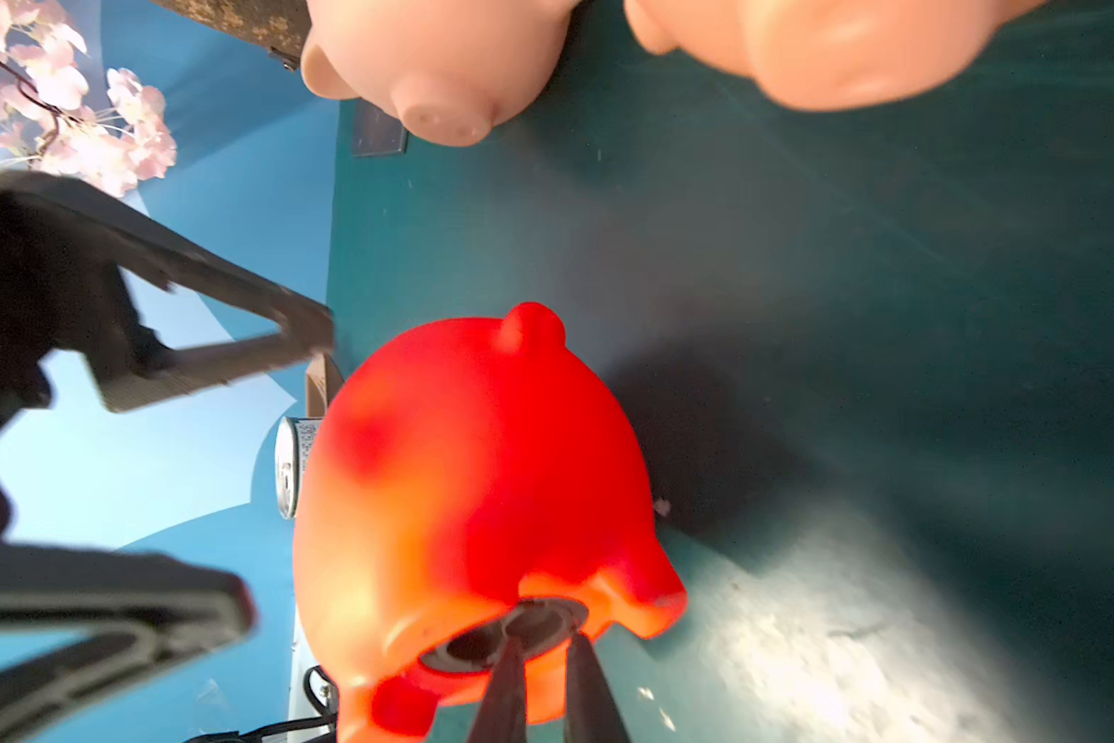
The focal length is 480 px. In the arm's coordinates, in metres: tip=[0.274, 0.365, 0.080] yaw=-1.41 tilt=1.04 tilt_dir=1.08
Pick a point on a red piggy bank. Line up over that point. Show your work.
Red piggy bank: pixel (479, 530)
Where the gripper would land: (657, 631)
Offset right in the picture: about -0.005 m
Offset up in the picture: about 0.026 m
Picture right, in the arm's axes = (cos(yaw), sin(yaw)) = (cos(-1.41), sin(-1.41)) = (0.160, -0.987)
Picture up, in the arm's axes = (-sin(yaw), cos(yaw)) = (0.987, 0.160)
Move = offset right * picture right + offset up * picture up = -0.005 * (0.160, -0.987) + 0.026 * (0.987, 0.160) = (0.025, 0.009) m
Target = tip + move = (0.274, 0.365) + (0.025, 0.009) = (0.299, 0.374) m
Distance to move = sqrt(0.025^2 + 0.009^2) = 0.027 m
Lined up to begin with (within 0.02 m)? 0.027 >= 0.02, so no
